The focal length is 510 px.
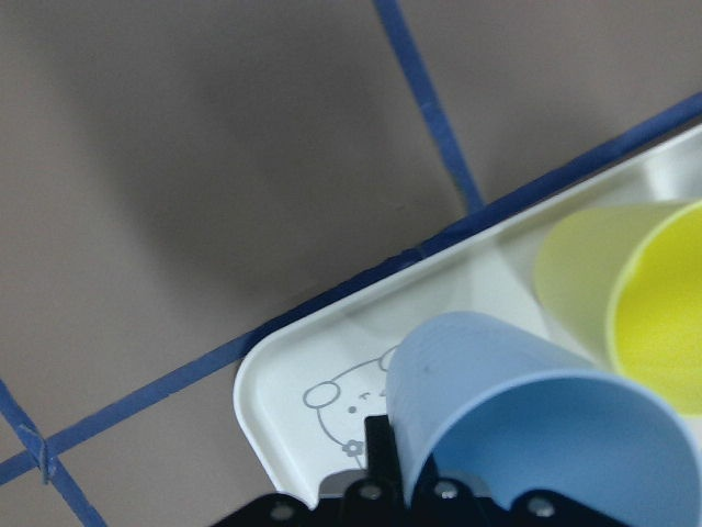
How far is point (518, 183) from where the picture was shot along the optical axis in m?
0.24

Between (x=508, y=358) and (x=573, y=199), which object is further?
(x=573, y=199)

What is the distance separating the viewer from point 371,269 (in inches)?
9.44

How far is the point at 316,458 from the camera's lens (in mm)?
251

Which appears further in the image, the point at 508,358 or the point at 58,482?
the point at 58,482

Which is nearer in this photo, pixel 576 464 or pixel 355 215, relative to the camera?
pixel 576 464

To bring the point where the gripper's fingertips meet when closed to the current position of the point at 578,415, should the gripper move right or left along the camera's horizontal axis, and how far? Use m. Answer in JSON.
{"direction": "right", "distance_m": 0.065}

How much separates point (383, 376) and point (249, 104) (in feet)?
0.46

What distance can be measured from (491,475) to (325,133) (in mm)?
157

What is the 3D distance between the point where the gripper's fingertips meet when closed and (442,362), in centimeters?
3.1

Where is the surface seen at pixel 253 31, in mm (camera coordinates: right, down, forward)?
(-43, -100, 217)

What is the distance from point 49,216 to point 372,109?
15.0cm

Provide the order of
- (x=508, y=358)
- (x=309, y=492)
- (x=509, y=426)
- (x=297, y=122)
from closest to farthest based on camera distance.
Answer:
(x=508, y=358)
(x=509, y=426)
(x=297, y=122)
(x=309, y=492)

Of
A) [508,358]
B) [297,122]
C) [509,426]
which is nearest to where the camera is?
[508,358]

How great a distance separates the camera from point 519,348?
168 mm

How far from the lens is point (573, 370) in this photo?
137 mm

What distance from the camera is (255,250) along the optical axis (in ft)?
0.77

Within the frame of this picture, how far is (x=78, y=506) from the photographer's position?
0.25 metres

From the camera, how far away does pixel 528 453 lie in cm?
19.1

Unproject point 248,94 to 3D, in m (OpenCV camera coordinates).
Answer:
(-0.046, -0.074, 0.222)

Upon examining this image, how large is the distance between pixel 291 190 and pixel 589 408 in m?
0.15

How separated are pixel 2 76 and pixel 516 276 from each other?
0.24m

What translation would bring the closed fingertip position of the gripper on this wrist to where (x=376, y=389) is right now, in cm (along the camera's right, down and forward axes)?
(-0.1, 0.2, 8.6)

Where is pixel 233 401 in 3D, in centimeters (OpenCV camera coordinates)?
(-5.8, 6.5, 24.5)

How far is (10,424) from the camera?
0.782 ft

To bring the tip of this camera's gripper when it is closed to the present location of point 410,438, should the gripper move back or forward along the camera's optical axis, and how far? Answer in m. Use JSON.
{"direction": "back", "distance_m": 0.023}

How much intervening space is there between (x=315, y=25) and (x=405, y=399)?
6.28 inches
